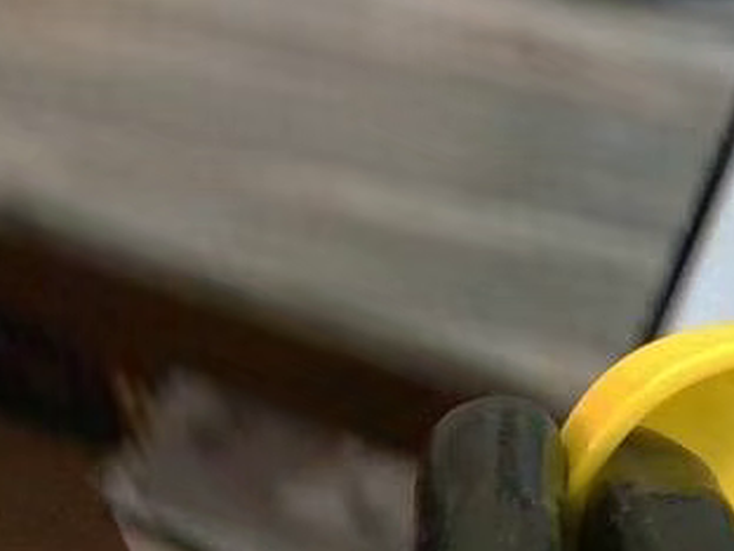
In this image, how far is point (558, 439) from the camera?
3.56 inches

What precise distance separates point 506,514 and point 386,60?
1.416 ft

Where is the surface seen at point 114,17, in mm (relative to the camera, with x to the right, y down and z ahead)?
(-118, -121, 493)

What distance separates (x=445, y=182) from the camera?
0.390 meters

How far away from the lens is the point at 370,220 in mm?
361

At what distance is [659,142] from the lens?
1.454 ft

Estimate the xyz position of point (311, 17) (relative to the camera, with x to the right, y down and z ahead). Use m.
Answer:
(-0.027, -0.132, 0.521)

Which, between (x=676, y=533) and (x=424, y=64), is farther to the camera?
(x=424, y=64)

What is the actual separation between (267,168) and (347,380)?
9.8cm

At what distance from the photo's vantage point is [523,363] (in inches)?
11.74

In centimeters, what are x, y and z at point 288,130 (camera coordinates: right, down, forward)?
(-3.1, -5.9, 41.4)

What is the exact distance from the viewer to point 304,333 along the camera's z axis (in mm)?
329

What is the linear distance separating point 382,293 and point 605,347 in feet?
0.251

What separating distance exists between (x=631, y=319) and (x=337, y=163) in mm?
138

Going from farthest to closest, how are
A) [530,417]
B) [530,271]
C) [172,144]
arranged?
1. [172,144]
2. [530,271]
3. [530,417]

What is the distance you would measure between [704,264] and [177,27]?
0.918 feet

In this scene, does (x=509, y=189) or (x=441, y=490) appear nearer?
(x=441, y=490)

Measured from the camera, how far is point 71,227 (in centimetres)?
35.2

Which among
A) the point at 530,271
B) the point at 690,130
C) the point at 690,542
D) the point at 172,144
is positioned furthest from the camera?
the point at 690,130

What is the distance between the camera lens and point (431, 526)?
77 millimetres

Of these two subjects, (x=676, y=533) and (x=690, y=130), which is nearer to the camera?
(x=676, y=533)

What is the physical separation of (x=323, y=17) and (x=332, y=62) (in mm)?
57

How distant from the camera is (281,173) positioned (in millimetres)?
385
